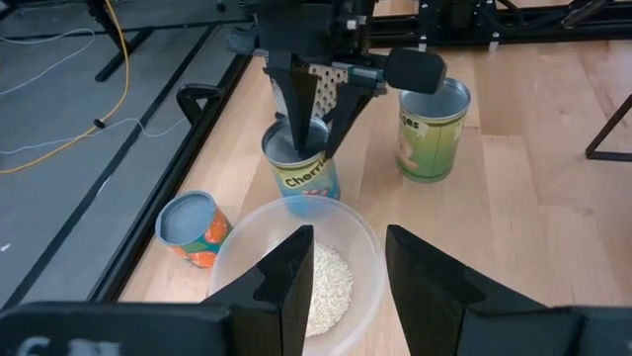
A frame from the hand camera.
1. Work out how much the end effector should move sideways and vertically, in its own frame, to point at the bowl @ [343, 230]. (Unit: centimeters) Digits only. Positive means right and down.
[1.3, 10.0]
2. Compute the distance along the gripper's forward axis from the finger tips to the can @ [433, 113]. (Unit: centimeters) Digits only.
21.8
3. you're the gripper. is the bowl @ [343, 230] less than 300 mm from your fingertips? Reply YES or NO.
YES
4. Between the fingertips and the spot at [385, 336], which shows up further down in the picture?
the spot at [385, 336]
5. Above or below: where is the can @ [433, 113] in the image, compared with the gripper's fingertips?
above
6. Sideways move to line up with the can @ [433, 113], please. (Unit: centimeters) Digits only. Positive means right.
10.0
